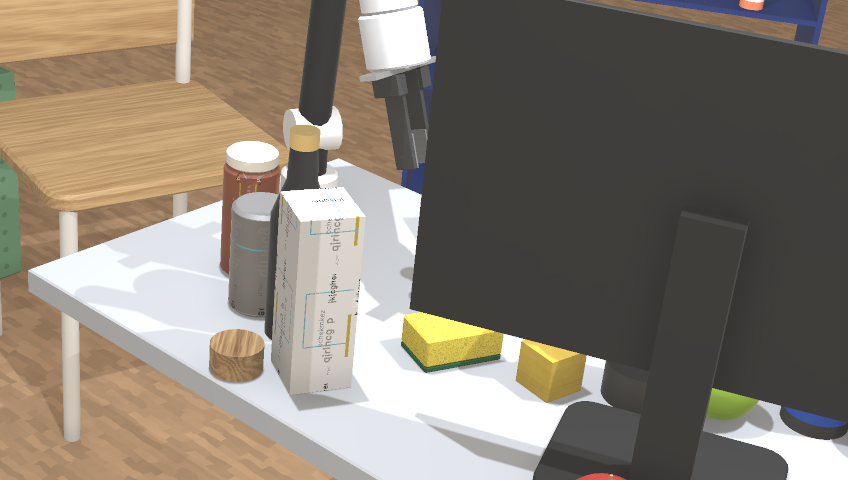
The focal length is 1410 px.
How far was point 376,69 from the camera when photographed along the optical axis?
1.44 metres

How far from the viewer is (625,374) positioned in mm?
1400

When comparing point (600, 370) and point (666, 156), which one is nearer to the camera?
point (666, 156)

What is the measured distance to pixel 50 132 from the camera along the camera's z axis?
2.39 metres

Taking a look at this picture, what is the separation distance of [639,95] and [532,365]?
14.05 inches

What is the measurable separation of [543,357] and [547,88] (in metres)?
0.32

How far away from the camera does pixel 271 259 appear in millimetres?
1440

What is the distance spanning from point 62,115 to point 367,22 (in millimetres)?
1184

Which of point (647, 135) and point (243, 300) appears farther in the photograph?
point (243, 300)

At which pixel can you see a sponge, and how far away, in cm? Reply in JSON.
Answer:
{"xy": [447, 342], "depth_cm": 144.0}

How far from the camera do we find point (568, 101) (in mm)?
1199

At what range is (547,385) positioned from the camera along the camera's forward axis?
1.41 m

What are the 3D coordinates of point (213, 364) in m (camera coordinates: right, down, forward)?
(-0.209, 0.124, 1.399)

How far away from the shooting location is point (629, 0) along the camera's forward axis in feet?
16.70

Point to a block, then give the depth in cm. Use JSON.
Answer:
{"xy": [549, 370], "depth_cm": 140.3}

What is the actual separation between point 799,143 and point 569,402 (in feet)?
1.32

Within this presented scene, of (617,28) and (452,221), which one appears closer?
(617,28)

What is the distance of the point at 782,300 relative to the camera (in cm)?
120.5

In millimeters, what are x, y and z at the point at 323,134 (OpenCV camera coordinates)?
(-124, -131, 1742)
